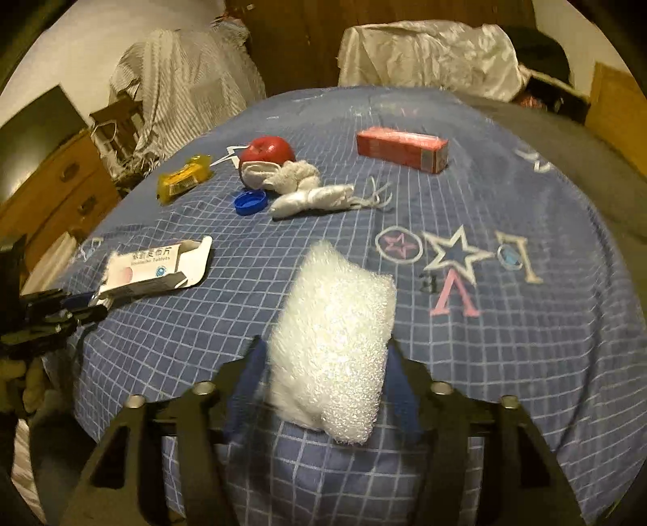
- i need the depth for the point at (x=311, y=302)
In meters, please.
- 0.120 m
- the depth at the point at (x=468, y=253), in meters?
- 0.176 m
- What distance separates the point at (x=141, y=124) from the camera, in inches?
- 39.5 in
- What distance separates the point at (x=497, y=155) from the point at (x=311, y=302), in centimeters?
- 41.6 cm
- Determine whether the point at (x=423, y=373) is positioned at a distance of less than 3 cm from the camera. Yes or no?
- no
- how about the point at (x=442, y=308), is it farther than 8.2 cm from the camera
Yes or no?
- yes
